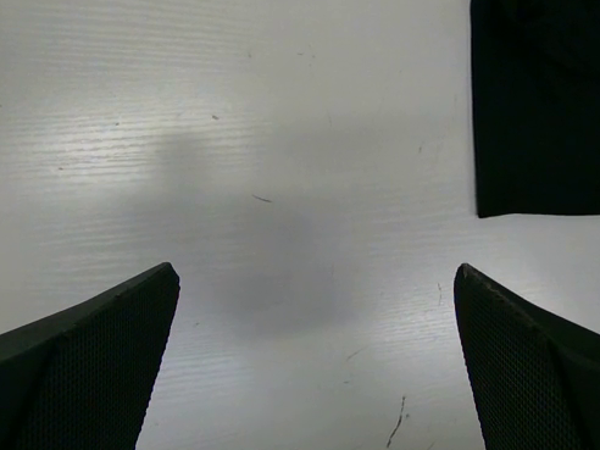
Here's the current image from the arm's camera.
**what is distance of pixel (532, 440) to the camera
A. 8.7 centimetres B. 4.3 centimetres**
A

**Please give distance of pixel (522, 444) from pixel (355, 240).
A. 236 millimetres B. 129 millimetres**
A

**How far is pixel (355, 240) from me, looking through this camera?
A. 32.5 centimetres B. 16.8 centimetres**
A

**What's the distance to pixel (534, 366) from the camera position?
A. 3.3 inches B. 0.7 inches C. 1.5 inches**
A

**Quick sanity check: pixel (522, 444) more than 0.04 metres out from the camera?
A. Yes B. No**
A

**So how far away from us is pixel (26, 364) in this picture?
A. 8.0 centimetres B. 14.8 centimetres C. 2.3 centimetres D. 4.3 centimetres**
A

